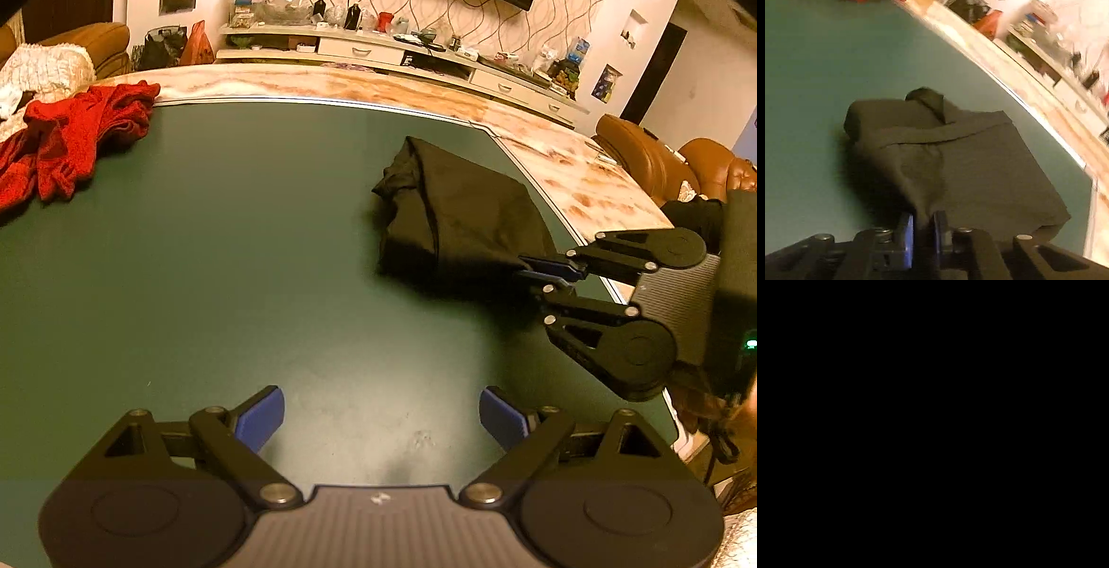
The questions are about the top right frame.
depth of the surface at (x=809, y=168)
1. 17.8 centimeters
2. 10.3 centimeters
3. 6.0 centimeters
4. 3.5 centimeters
1.

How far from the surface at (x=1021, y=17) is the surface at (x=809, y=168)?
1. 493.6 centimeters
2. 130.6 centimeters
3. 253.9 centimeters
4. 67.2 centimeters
3.

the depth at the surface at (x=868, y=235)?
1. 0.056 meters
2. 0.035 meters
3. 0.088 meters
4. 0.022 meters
3.

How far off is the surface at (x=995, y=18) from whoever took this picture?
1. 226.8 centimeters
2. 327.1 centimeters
1.

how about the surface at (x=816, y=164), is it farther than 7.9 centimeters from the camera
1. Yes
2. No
1.

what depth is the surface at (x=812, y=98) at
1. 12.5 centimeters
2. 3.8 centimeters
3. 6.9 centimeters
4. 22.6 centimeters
4.

